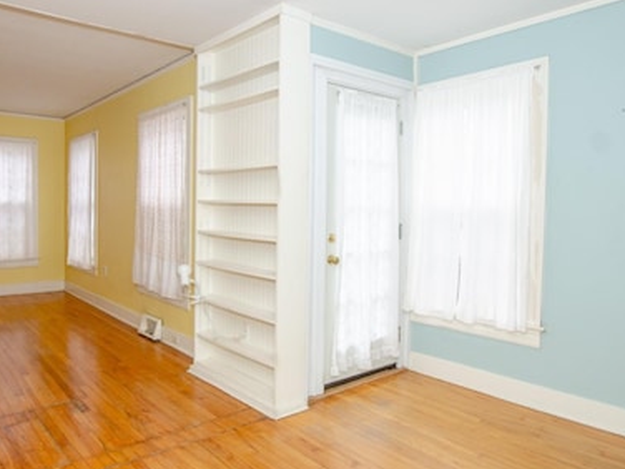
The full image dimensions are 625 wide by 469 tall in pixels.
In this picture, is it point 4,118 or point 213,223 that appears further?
point 4,118

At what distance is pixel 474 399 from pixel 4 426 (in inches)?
125

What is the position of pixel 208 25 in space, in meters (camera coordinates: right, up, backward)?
(-0.79, 1.56, -3.34)

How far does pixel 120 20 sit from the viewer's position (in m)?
3.15

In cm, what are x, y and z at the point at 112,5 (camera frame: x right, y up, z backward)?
(-135, 154, -289)

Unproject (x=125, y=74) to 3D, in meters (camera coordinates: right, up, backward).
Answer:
(-1.97, 1.69, -4.57)

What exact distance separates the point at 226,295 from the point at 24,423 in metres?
1.69

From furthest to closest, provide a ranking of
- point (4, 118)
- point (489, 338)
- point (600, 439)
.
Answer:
point (4, 118) > point (489, 338) > point (600, 439)

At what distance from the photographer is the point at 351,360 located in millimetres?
3720

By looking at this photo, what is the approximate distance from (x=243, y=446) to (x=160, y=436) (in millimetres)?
507

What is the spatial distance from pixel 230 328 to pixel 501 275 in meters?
2.06

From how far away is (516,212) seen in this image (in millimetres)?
3508

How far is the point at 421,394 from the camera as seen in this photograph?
3630mm

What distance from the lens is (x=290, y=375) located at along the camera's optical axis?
3185 millimetres

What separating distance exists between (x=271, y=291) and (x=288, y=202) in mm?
710

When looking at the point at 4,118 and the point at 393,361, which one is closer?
the point at 393,361

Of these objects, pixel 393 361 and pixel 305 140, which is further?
pixel 393 361

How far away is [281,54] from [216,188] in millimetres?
1327

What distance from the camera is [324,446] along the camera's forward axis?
2766 mm

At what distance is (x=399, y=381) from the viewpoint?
152 inches

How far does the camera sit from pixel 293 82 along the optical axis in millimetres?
3111

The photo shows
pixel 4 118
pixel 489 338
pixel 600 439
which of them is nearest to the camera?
pixel 600 439

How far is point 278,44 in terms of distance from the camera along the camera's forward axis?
3150mm
